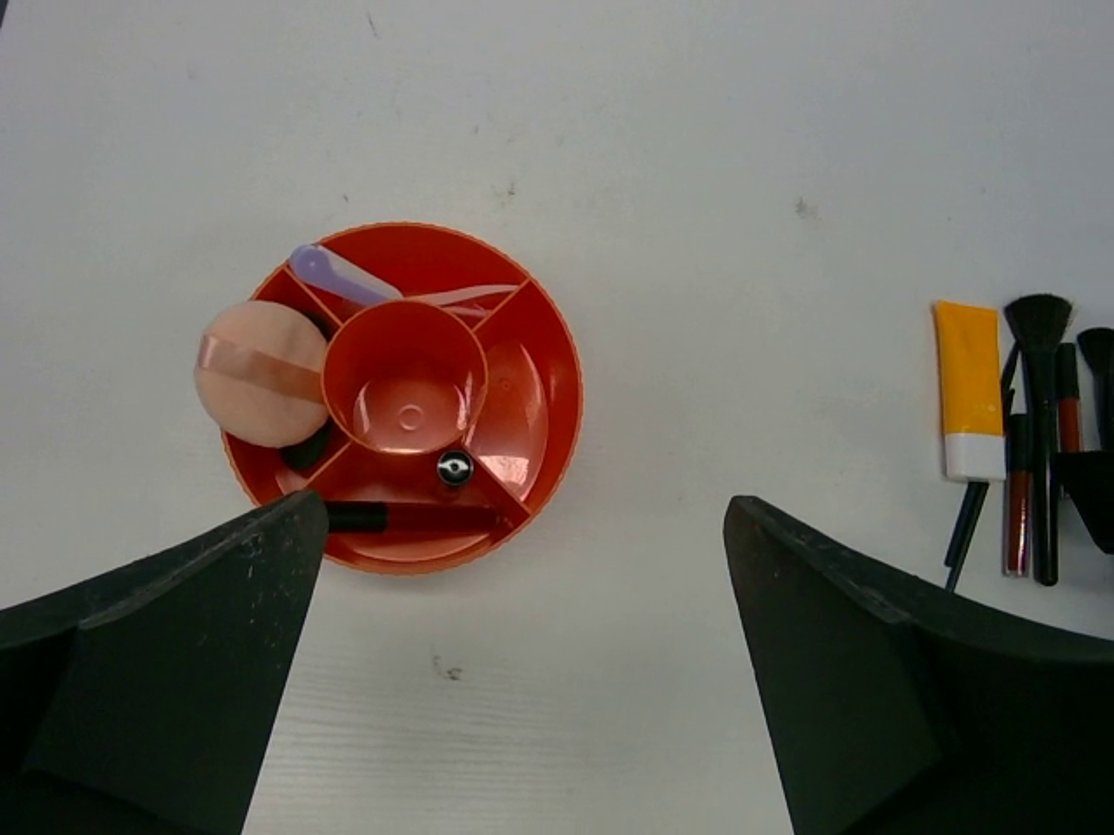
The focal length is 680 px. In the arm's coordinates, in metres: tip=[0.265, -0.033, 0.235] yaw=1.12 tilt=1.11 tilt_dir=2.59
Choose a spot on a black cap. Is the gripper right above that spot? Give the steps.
Black cap: at (1019, 427)
Where the gripper would land: (471, 539)
Offset right in the image ≈ 0.350 m
Offset up in the image ≈ 0.077 m
Image right, in the arm's axes = (cos(yaw), sin(yaw)) = (cos(1.12), sin(1.12)) = (0.436, 0.900)
Image up, in the arm's axes = (-sin(yaw), cos(yaw)) = (-0.900, 0.436)
Move = offset right · image right + offset up · image up = 0.350 · (0.436, 0.900) + 0.077 · (-0.900, 0.436) = (0.083, 0.349) m
Goal = tip + move = (0.265, -0.033) + (0.083, 0.349) = (0.348, 0.316) m
Distance to move = √(0.083² + 0.349²) = 0.359 m
Lined up (within 0.02 m)? 0.359 ≥ 0.02, so no
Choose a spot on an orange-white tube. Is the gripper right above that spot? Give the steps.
Orange-white tube: at (965, 329)
Where the gripper would land: (471, 539)
Offset right in the image ≈ 0.316 m
Offset up in the image ≈ 0.139 m
Image right, in the arm's axes = (cos(yaw), sin(yaw)) = (cos(1.12), sin(1.12)) = (0.436, 0.900)
Image up, in the arm's axes = (-sin(yaw), cos(yaw)) = (-0.900, 0.436)
Move = offset right · image right + offset up · image up = 0.316 · (0.436, 0.900) + 0.139 · (-0.900, 0.436) = (0.013, 0.345) m
Goal = tip + move = (0.265, -0.033) + (0.013, 0.345) = (0.278, 0.312) m
Distance to move = √(0.013² + 0.345²) = 0.345 m
Lined up (within 0.02 m)? 0.345 ≥ 0.02, so no
